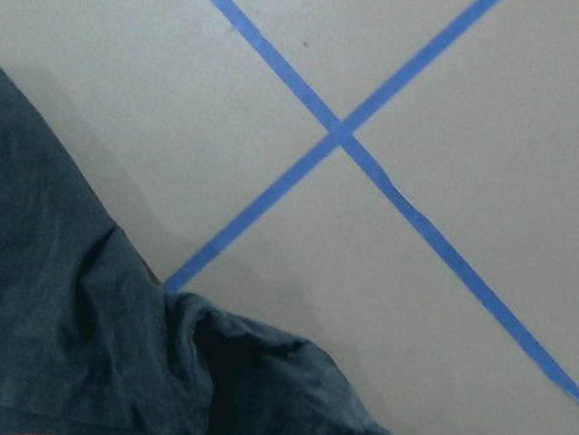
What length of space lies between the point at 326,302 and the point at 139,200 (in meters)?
0.13

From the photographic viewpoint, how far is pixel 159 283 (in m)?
0.37

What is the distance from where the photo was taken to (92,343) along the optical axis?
1.188ft

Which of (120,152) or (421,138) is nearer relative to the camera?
(421,138)

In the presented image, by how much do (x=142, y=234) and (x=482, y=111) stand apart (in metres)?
0.22

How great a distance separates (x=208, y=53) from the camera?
0.38m

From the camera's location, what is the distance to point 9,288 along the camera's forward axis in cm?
37.5

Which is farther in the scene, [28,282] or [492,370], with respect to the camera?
[28,282]

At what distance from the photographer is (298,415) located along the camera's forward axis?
1.126 ft

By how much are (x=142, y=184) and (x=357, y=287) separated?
14.9cm

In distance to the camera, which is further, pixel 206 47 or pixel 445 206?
pixel 206 47

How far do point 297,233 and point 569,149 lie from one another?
0.17m

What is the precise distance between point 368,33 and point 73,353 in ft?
0.88

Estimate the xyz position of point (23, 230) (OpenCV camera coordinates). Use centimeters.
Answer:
(-16.0, 0.8, 36.6)

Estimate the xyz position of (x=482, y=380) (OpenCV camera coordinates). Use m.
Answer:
(0.114, 0.097, 0.341)

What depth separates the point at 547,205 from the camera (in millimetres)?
346

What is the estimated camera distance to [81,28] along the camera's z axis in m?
0.40

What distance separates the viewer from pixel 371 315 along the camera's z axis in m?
0.35

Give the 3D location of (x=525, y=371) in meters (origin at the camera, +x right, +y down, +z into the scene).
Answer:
(0.140, 0.091, 0.338)

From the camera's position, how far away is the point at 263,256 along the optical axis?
1.198 ft

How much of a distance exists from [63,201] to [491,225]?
0.836ft
